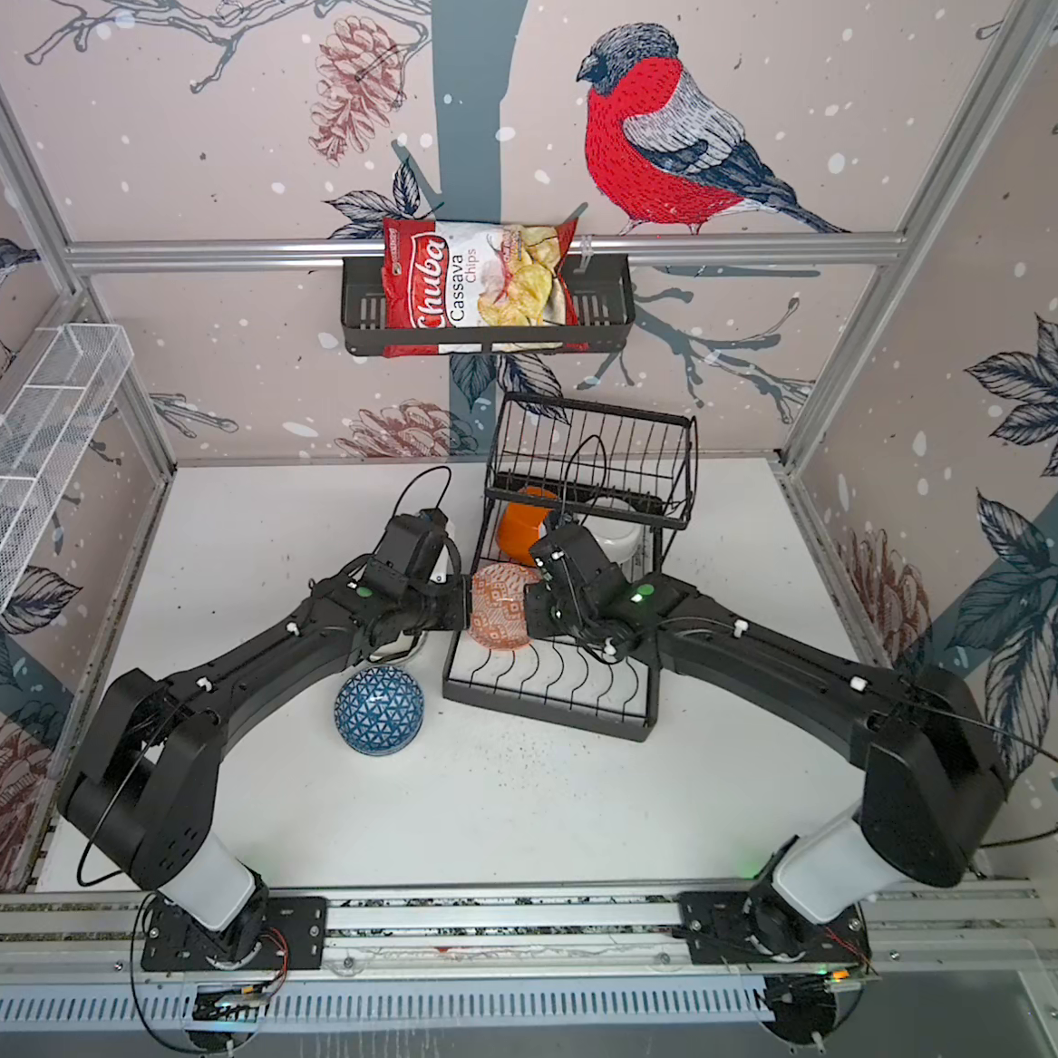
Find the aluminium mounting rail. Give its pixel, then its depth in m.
(424, 929), 0.760 m
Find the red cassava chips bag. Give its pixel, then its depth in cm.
(437, 275), 87.9 cm
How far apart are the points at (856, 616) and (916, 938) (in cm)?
47.2
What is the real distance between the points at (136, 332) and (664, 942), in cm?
112.9
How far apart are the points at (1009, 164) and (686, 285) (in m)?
0.40
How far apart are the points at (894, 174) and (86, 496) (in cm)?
124.8
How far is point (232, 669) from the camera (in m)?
0.51
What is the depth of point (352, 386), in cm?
115.1
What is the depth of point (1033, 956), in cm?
73.3
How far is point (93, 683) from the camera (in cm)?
100.3
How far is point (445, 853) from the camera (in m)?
0.81
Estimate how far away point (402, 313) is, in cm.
89.9
